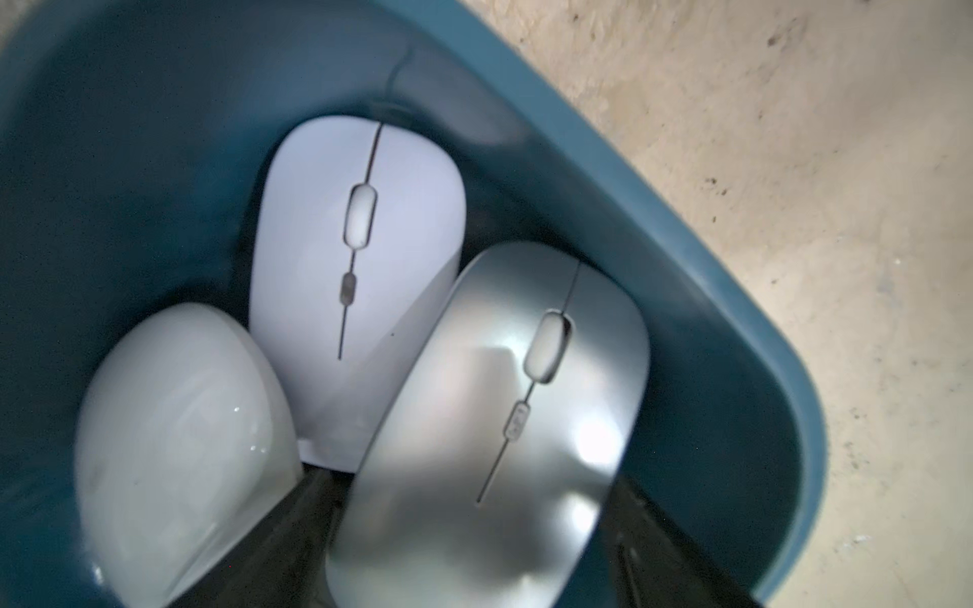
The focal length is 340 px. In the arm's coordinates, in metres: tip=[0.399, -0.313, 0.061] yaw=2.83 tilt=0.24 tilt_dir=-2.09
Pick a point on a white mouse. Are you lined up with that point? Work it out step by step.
White mouse: at (363, 207)
Going straight down, the gripper lands at: (466, 412)
Gap right in the image: about -0.028 m
Gap up in the image: about 0.072 m
Image right, in the arm's axes = (cos(yaw), sin(yaw)) = (cos(2.83), sin(2.83)) = (-0.952, 0.307)
Image up, in the arm's axes = (-sin(yaw), cos(yaw)) = (-0.307, -0.952)
Move = gap right * image right + gap up * image up = -0.028 * (-0.952, 0.307) + 0.072 * (-0.307, -0.952) = (0.005, -0.077) m
Goal = tip + move = (0.399, -0.313) + (0.005, -0.077) = (0.404, -0.390) m
Distance to move = sqrt(0.005^2 + (-0.077)^2) = 0.077 m
Lined up (within 0.02 m)? 0.077 >= 0.02, so no
